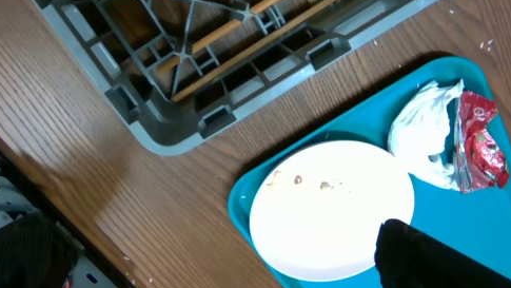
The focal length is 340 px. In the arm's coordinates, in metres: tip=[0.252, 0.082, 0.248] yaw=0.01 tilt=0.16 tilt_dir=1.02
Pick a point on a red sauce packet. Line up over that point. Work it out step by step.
Red sauce packet: pixel (482, 168)
Going straight down, the gripper lands at: (192, 65)
Error right in the image ≈ 0.321 m
Error up in the image ≈ -0.114 m
Image right, in the arm's axes = (cos(yaw), sin(yaw)) = (cos(0.01), sin(0.01)) = (1.000, 0.010)
Image up, in the arm's axes = (-sin(yaw), cos(yaw)) = (-0.010, 1.000)
Move = error right * image right + error up * image up = 0.321 * (1.000, 0.010) + (-0.114) * (-0.010, 1.000) = (0.322, -0.111) m
Target = tip + move = (0.252, 0.082) + (0.322, -0.111) = (0.574, -0.029) m
Length of the move = sqrt(0.322^2 + (-0.111)^2) = 0.341 m
Already lined up (within 0.02 m)? 0.341 >= 0.02, so no
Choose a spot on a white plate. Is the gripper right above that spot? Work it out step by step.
White plate: pixel (336, 189)
Going straight down, the gripper lands at: (192, 65)
Error right in the image ≈ 0.162 m
Error up in the image ≈ -0.144 m
Image right, in the arm's axes = (cos(yaw), sin(yaw)) = (cos(0.01), sin(0.01)) = (1.000, 0.010)
Image up, in the arm's axes = (-sin(yaw), cos(yaw)) = (-0.010, 1.000)
Move = error right * image right + error up * image up = 0.162 * (1.000, 0.010) + (-0.144) * (-0.010, 1.000) = (0.163, -0.142) m
Target = tip + move = (0.252, 0.082) + (0.163, -0.142) = (0.415, -0.060) m
Length of the move = sqrt(0.163^2 + (-0.142)^2) = 0.216 m
Lined up (within 0.02 m)? 0.216 >= 0.02, so no
